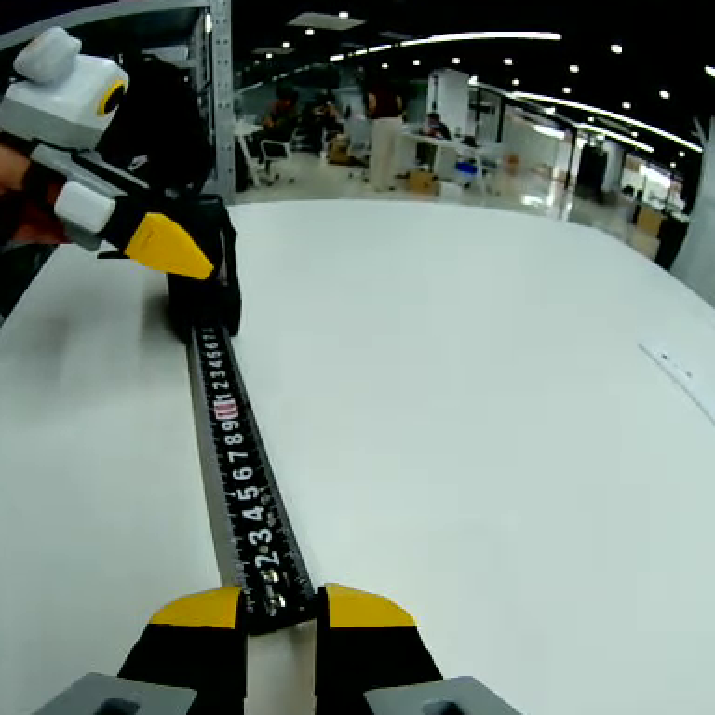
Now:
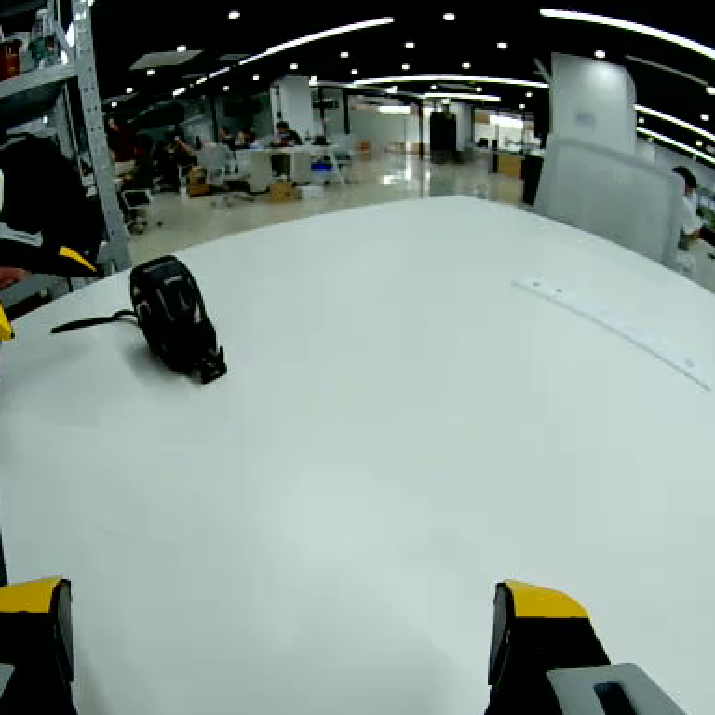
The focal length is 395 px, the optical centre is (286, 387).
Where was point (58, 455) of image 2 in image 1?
[21, 398]
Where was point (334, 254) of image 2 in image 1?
[440, 250]
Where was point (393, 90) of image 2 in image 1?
[551, 111]
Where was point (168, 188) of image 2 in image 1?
[309, 149]
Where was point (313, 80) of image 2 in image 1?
[473, 80]
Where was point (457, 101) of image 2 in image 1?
[611, 140]
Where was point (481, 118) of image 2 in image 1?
[631, 165]
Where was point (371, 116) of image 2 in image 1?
[524, 131]
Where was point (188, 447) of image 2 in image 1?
[140, 444]
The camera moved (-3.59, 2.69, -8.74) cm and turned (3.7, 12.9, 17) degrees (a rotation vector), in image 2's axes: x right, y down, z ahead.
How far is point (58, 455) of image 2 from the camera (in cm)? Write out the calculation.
Same point in image 1: (21, 398)
Lens distortion: too large to triangulate
Depth ≈ 26.1 cm
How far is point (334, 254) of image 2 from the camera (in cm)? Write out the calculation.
Same point in image 1: (440, 250)
Lens distortion: too large to triangulate
Depth ≈ 53.7 cm
